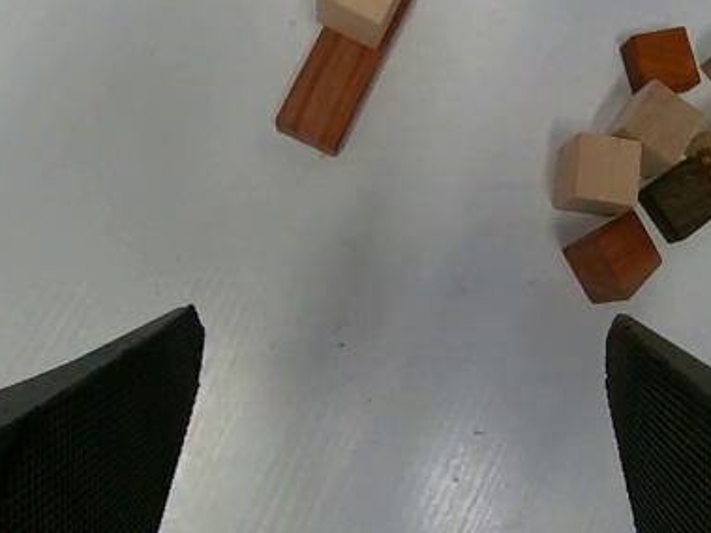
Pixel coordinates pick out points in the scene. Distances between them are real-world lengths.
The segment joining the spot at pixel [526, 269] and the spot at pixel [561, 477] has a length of 3.7 inches.
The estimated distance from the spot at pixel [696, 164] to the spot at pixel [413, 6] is 6.0 inches.
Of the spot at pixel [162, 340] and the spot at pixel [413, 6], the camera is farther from the spot at pixel [413, 6].
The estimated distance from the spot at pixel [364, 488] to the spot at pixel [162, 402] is 8.0 inches.
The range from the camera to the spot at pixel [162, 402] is 5.3 inches.
